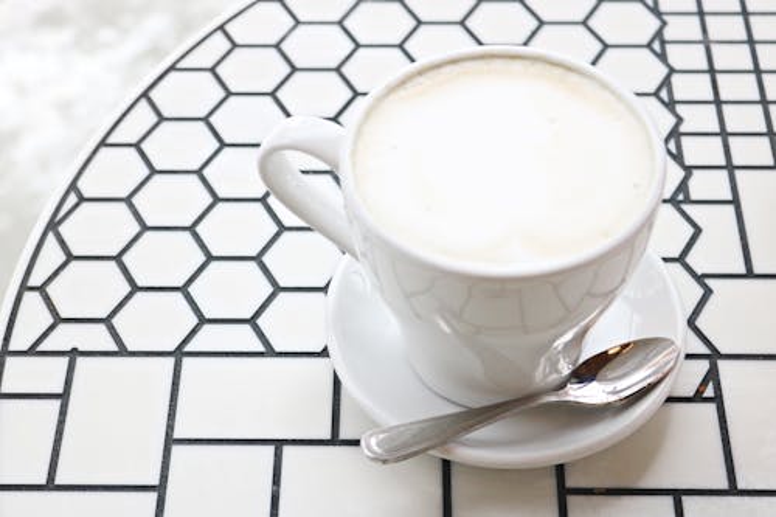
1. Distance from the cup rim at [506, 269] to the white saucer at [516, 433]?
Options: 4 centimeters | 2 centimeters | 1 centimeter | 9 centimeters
9 centimeters
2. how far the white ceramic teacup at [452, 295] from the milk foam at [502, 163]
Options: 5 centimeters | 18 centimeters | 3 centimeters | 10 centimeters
5 centimeters
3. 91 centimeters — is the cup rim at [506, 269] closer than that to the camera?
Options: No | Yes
Yes
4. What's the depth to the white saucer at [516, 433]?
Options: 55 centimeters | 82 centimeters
55 centimeters
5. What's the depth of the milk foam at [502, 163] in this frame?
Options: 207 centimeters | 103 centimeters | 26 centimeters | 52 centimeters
52 centimeters
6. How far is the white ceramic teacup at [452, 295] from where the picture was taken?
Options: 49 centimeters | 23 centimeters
49 centimeters
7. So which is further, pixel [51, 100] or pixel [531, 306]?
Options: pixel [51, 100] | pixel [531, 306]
pixel [51, 100]
